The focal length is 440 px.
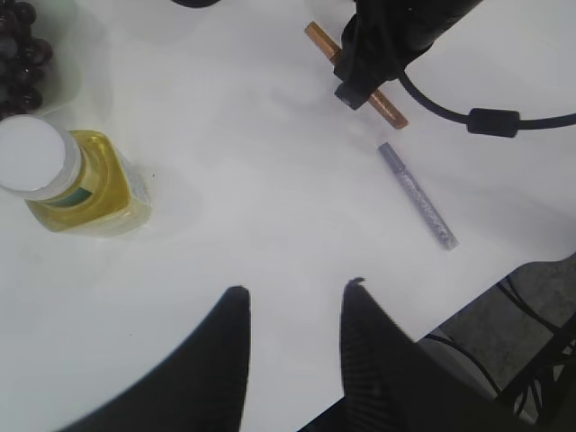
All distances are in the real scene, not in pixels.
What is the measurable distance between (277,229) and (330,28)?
21.9 cm

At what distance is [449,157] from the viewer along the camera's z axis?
0.475 m

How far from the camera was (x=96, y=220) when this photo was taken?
287mm

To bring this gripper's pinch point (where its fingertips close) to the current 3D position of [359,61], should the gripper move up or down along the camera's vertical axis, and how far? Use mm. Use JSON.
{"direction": "up", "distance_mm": 136}

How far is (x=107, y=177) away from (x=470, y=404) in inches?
10.21

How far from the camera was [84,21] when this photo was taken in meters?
0.425

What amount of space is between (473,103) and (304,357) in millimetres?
324

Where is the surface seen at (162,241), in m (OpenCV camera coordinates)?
(-0.118, 0.038, 0.416)

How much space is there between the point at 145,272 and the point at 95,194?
6.15 inches

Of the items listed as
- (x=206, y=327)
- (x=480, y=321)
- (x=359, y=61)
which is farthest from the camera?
(x=480, y=321)

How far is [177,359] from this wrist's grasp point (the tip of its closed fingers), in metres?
0.045

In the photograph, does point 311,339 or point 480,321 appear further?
point 480,321

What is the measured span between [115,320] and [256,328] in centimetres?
12.8

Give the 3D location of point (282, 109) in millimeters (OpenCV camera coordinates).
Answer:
(-7, -94, 449)

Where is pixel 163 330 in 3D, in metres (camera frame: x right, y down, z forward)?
(-0.115, 0.119, 0.408)

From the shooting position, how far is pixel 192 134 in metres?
0.431

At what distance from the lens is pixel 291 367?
1.394ft

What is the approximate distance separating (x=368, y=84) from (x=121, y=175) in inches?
7.71

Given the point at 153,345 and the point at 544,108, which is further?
the point at 544,108

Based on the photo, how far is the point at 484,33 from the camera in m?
0.498

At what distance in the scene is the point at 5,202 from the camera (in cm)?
39.7

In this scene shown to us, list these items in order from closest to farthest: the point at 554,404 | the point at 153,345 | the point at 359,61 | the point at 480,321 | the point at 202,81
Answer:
the point at 359,61 → the point at 153,345 → the point at 202,81 → the point at 554,404 → the point at 480,321

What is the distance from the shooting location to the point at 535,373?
521 millimetres

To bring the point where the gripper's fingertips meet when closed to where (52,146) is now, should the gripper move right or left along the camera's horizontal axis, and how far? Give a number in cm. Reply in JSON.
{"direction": "left", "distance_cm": 11.5}

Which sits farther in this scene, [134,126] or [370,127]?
[370,127]

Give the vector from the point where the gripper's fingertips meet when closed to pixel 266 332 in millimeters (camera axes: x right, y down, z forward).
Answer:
(-23, 94, 304)

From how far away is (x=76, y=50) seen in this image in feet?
1.382
